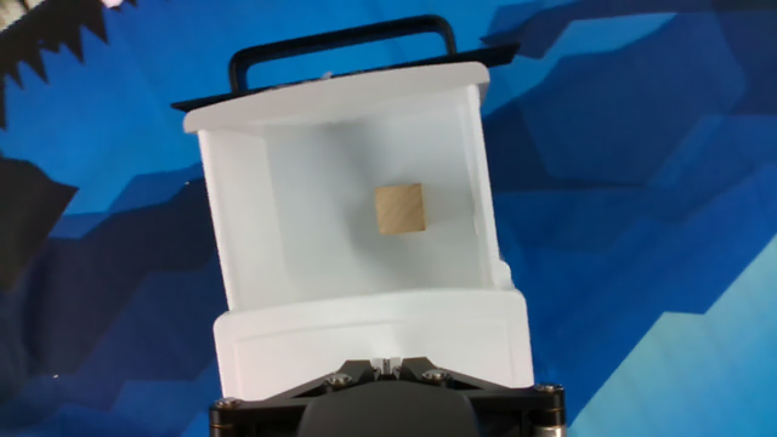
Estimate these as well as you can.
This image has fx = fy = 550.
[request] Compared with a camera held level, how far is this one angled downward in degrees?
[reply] 80
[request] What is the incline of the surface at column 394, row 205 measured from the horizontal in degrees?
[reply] 6
